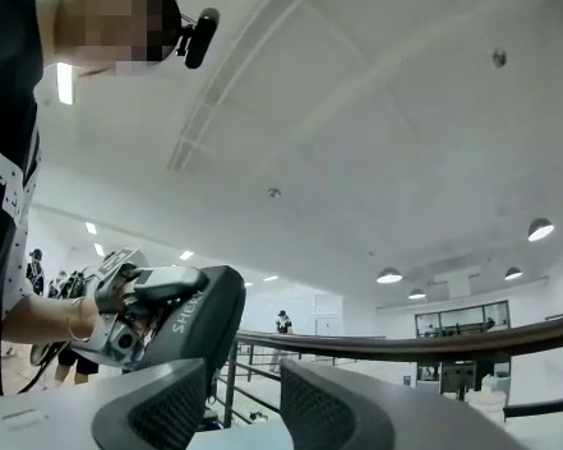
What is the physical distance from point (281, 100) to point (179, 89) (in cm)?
130.2

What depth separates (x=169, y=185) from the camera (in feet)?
9.77

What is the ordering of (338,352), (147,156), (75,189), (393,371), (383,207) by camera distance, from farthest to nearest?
(393,371) > (383,207) > (147,156) > (75,189) > (338,352)

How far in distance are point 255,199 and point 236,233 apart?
85.9 cm

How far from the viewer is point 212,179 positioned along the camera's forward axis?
11.489ft

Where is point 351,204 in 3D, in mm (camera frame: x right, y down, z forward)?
(1470, -448, 4111)

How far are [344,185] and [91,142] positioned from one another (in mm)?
4526

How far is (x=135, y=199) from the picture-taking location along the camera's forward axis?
2.57 meters

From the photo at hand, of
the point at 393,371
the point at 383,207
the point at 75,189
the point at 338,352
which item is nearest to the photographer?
the point at 338,352

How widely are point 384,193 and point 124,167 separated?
15.476 feet

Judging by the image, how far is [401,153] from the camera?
3066 millimetres

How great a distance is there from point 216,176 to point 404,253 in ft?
17.71

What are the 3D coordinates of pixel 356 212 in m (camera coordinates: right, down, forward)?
(1.647, -0.305, 4.274)

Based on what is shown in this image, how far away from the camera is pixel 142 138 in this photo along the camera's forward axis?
2529 millimetres

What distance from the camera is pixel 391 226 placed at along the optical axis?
14.888 feet

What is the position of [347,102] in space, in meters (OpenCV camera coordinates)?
(0.919, -1.651, 2.485)

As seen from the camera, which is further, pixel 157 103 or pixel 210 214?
pixel 210 214

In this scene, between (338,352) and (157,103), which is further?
(157,103)

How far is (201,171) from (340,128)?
241.6cm

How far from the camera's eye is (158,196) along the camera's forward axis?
2.83 m

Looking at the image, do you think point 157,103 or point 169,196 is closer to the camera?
point 157,103

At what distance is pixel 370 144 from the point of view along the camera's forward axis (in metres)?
3.00

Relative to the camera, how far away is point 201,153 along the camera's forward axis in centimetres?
303.9
